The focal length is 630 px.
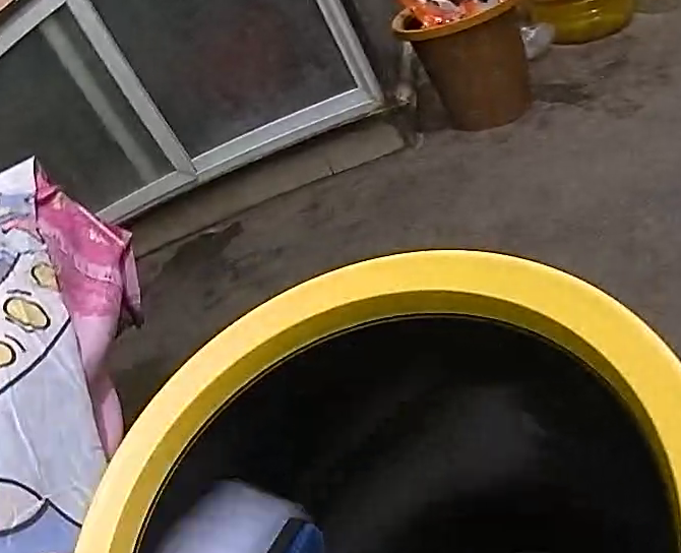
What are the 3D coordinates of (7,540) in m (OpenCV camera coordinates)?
(-0.186, 0.126, 0.277)

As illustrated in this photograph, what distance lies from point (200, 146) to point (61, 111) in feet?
1.196

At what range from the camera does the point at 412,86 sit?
130.3 centimetres

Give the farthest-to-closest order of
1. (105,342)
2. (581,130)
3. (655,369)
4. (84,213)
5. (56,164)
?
(56,164), (581,130), (84,213), (105,342), (655,369)

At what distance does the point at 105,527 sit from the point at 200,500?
2.04 inches

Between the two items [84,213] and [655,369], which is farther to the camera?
[84,213]

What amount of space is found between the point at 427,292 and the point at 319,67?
1089mm

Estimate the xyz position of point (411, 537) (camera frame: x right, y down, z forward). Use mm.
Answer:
(35, 144, 324)

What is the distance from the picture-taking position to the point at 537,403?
0.255 m

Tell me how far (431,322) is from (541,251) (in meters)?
0.728

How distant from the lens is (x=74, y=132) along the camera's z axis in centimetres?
138.3

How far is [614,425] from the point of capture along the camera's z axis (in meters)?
0.209

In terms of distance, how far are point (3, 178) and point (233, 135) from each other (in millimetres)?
685

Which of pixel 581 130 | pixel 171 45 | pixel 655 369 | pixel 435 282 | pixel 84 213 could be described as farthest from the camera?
pixel 171 45

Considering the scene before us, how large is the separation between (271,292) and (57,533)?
0.901m

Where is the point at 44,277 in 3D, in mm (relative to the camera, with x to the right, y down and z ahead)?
(-299, -9, 575)

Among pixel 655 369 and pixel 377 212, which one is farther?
pixel 377 212

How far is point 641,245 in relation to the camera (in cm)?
85.3

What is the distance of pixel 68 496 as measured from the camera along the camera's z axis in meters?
0.346

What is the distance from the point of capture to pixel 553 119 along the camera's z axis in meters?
1.193

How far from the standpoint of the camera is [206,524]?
28.2 centimetres

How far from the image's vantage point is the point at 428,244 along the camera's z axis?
1.081 metres
